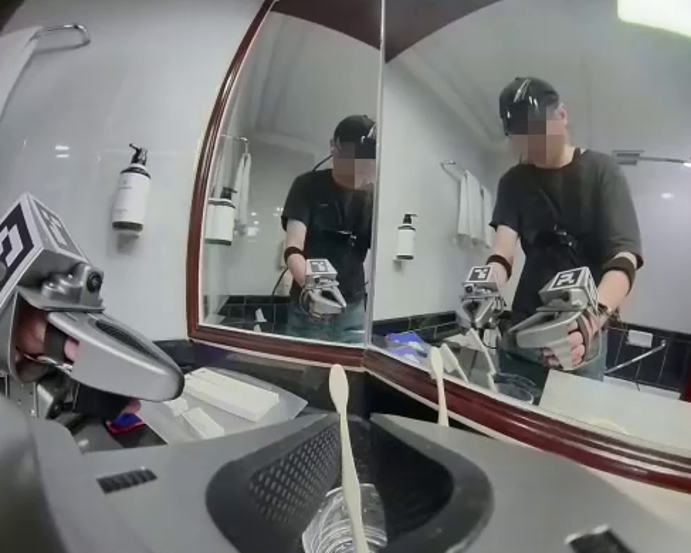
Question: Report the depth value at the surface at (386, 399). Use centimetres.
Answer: The depth is 27.3 centimetres.

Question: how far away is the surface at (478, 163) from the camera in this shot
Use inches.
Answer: I'd estimate 49.9 inches.

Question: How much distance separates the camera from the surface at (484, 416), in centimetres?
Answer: It's roughly 16.0 centimetres from the lens.

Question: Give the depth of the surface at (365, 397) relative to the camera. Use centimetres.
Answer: Close to 31.3 centimetres.

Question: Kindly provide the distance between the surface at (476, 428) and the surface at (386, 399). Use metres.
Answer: Estimated: 0.136 metres.

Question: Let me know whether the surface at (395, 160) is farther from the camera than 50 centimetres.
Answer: Yep.

